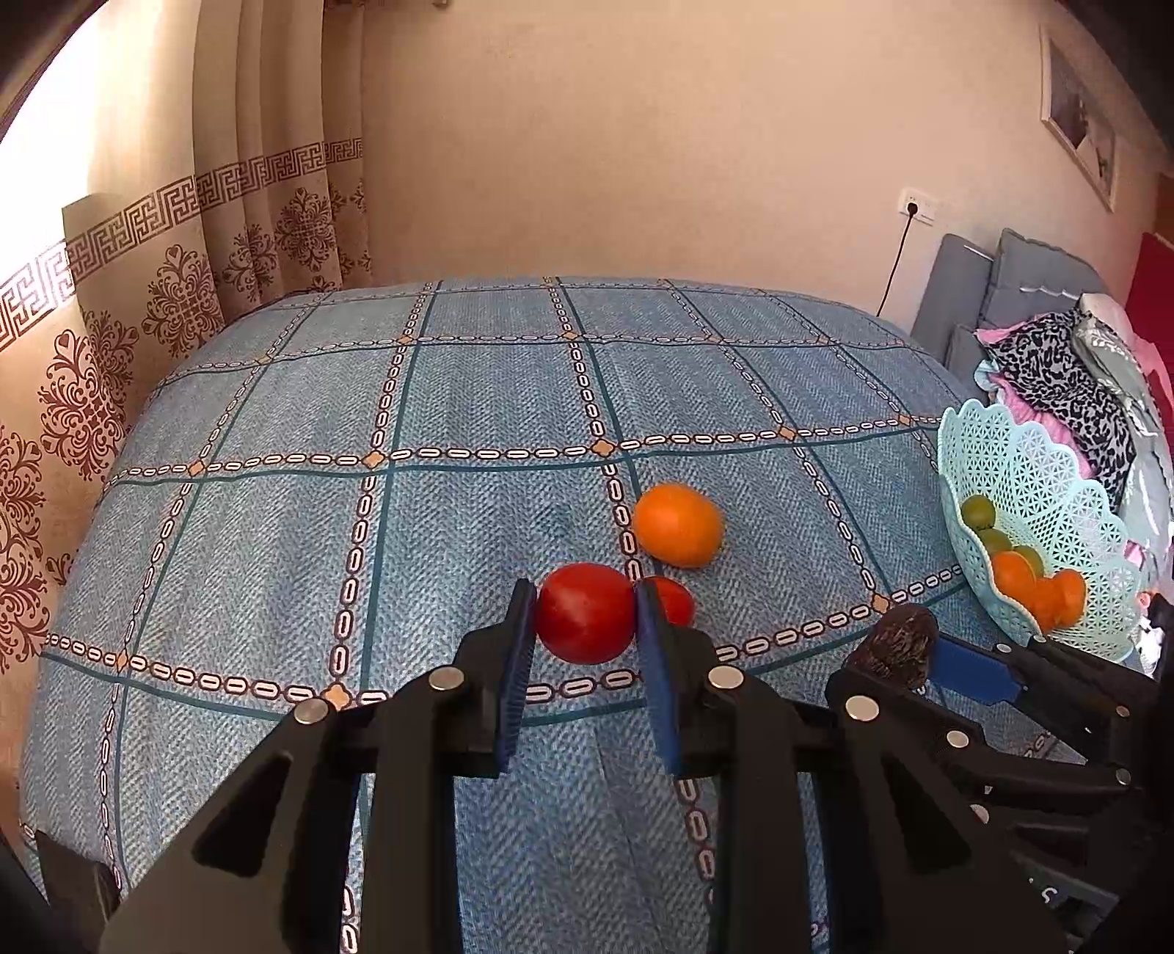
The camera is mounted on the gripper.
range to the blue checked cloth ... 26.5 centimetres
grip width for the orange ... 4.3 centimetres
closer to camera (the red tomato vs the orange) ... the red tomato
